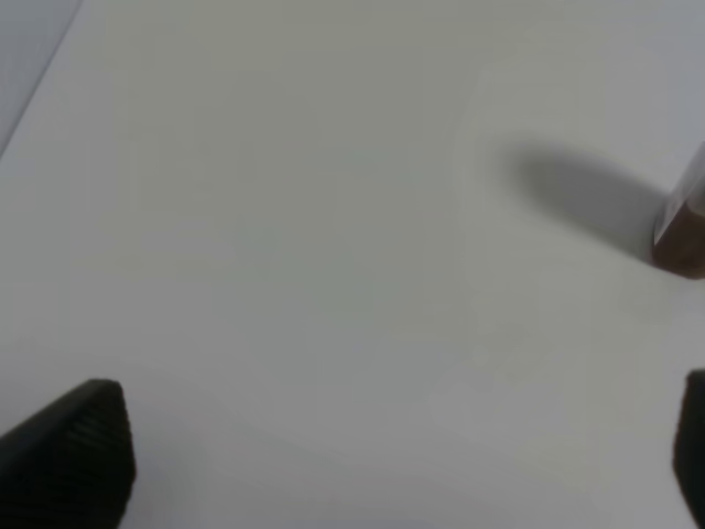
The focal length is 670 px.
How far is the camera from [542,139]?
491mm

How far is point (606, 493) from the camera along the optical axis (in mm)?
327

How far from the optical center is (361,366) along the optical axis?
0.369 metres

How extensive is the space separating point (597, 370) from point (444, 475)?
0.352 feet

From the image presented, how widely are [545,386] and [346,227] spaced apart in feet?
0.513

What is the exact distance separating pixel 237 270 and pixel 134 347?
7.5 centimetres

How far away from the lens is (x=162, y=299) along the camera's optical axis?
1.296ft

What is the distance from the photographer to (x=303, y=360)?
0.371m

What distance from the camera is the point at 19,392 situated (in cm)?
35.6

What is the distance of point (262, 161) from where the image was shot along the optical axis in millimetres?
468

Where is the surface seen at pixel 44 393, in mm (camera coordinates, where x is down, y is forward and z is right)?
(70, 356, -161)

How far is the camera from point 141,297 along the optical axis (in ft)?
1.298

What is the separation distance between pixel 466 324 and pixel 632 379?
3.65 inches

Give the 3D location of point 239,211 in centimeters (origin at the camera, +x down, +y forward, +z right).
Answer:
(-3.3, 43.9, -7.3)

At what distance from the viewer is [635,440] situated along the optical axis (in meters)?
0.344

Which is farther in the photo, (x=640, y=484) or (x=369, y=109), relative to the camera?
(x=369, y=109)

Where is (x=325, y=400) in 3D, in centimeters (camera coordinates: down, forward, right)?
(7.4, 35.6, -1.4)

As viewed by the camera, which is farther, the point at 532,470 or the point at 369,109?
the point at 369,109

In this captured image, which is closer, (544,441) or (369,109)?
(544,441)

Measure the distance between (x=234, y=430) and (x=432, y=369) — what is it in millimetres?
111

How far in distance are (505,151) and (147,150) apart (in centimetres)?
25.3
